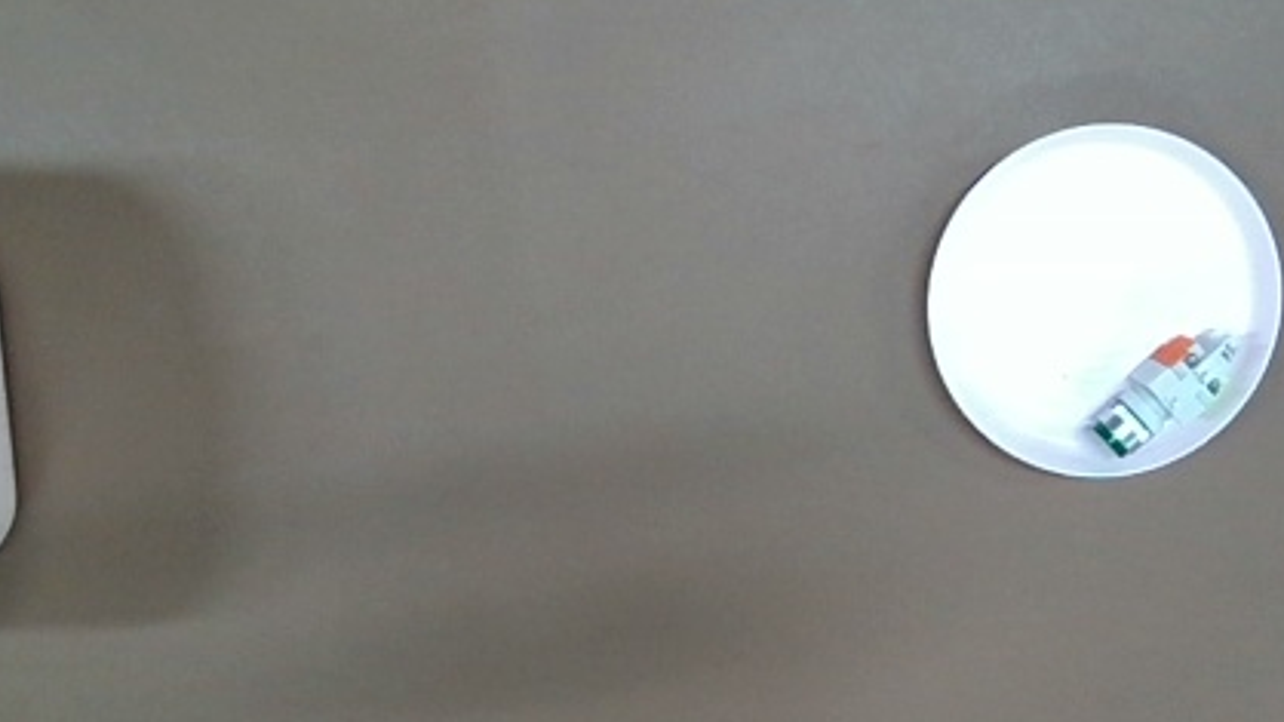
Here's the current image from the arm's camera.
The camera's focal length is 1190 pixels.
Edge to edge, the white plate at x=1110, y=241 spans 0.183 meters.
The distance from the camera to the white plate at x=1110, y=241 is 0.626 meters.
